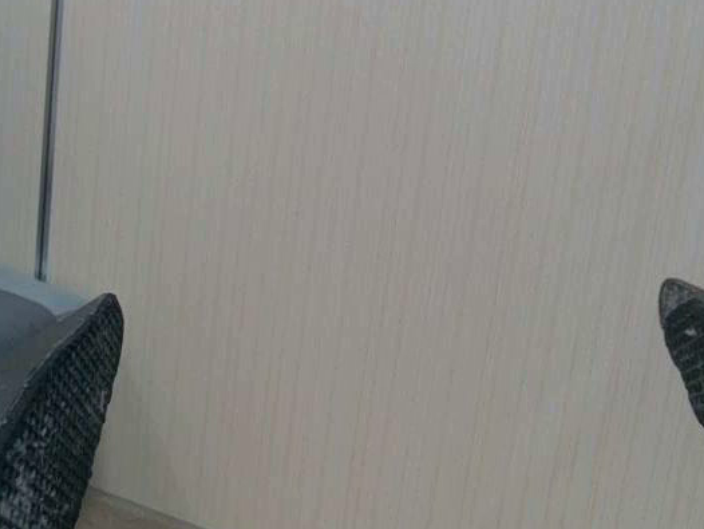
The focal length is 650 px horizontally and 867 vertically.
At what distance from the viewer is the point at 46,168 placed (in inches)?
46.33

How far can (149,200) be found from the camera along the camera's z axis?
113.5 centimetres

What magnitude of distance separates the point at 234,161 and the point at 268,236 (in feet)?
0.357

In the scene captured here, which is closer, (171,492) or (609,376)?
(609,376)

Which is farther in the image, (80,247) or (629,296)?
(80,247)

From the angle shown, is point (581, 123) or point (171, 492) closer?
point (581, 123)

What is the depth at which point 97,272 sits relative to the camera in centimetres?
117.2

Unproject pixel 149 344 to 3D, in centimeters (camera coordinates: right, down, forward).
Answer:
(-36.1, 10.9, 116.2)

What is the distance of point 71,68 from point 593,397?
3.147 ft

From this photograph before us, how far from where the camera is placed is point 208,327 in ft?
3.714

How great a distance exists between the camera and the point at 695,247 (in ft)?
3.090

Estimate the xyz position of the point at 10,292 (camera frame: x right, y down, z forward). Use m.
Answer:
(-0.566, 0.036, 1.073)

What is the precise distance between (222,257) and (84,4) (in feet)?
1.326

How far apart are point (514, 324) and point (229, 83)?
0.541 metres

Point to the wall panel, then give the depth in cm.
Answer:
(494, 147), 99.4 cm

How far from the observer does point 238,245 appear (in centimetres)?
110.4

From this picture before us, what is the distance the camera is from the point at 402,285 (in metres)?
1.047

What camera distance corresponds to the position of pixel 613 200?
0.962 meters
